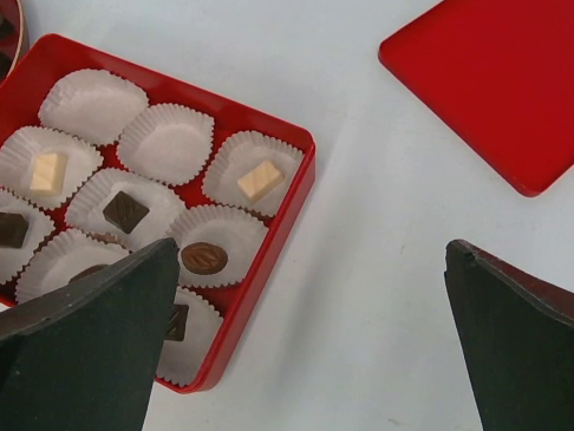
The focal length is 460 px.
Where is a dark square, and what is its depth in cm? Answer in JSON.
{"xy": [5, 229], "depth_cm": 35.7}
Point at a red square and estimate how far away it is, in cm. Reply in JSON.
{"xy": [540, 54], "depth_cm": 43.7}
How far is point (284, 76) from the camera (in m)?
0.43
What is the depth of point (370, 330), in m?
0.35
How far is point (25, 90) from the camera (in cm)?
37.6
